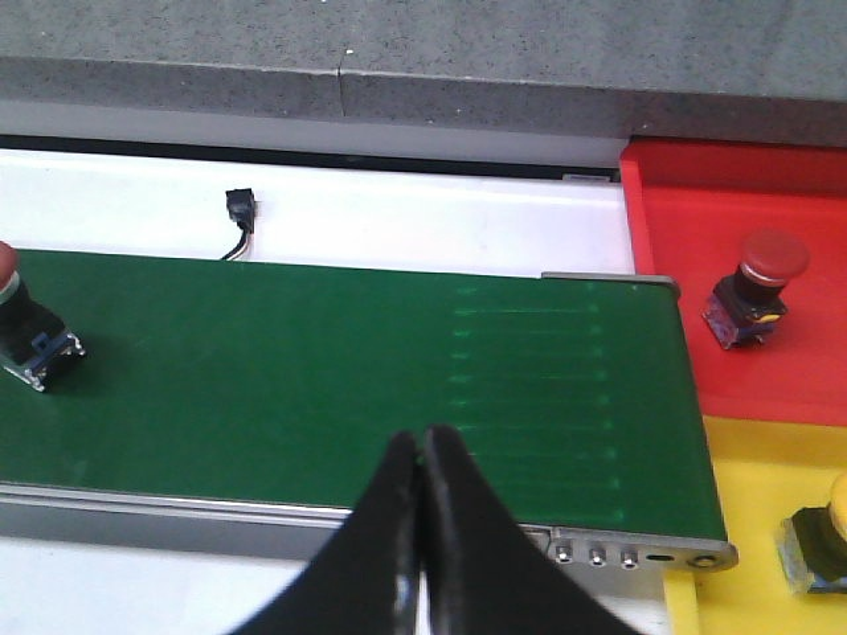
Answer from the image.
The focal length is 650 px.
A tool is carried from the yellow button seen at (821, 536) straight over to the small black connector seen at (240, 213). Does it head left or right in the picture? Left.
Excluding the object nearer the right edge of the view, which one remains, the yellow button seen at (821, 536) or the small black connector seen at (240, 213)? The small black connector.
